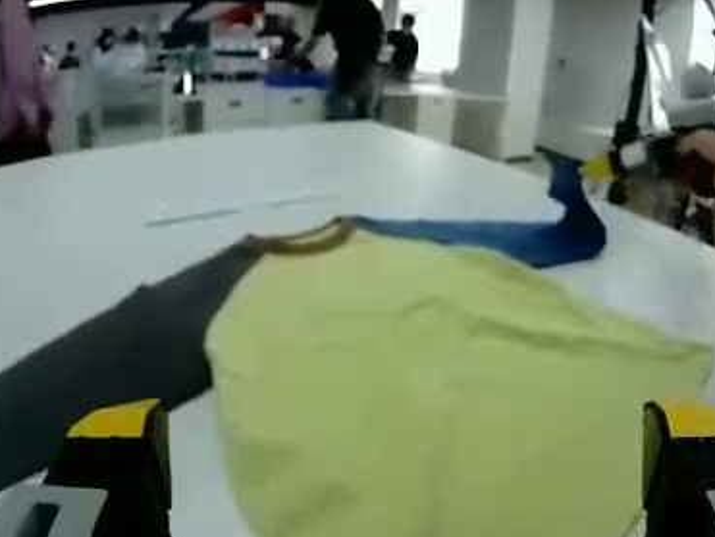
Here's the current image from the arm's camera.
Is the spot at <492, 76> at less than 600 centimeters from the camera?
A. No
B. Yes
B. Yes
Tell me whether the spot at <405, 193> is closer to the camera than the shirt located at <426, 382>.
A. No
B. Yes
A. No
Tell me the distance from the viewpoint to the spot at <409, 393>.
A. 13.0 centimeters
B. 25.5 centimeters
B. 25.5 centimeters
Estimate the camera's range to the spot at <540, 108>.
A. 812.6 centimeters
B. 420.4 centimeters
B. 420.4 centimeters
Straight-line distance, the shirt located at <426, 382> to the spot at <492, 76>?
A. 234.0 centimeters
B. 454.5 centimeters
B. 454.5 centimeters
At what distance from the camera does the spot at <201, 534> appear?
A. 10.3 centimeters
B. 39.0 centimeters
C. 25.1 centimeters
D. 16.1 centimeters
D. 16.1 centimeters
